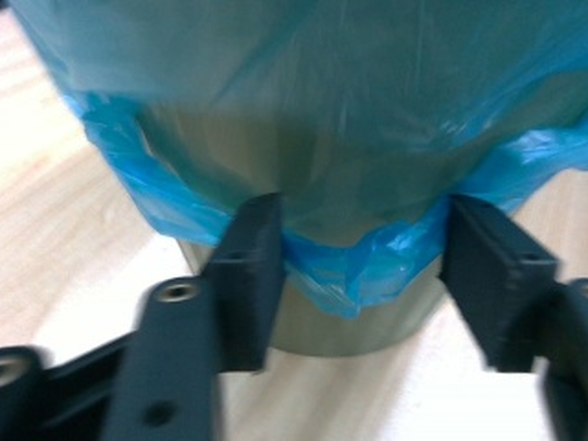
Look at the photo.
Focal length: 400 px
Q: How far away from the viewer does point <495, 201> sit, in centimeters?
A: 9.4cm
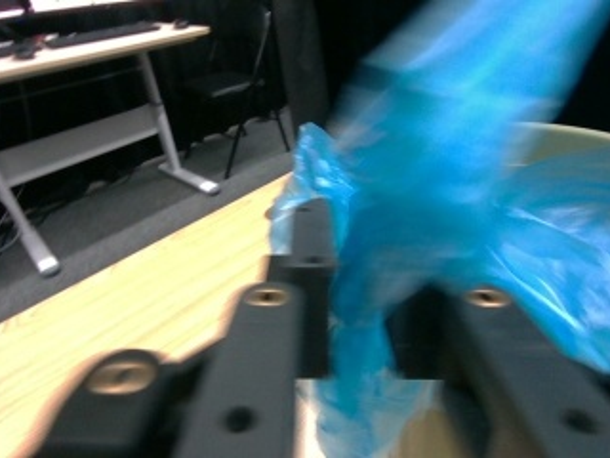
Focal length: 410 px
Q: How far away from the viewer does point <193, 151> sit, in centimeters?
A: 245.8cm
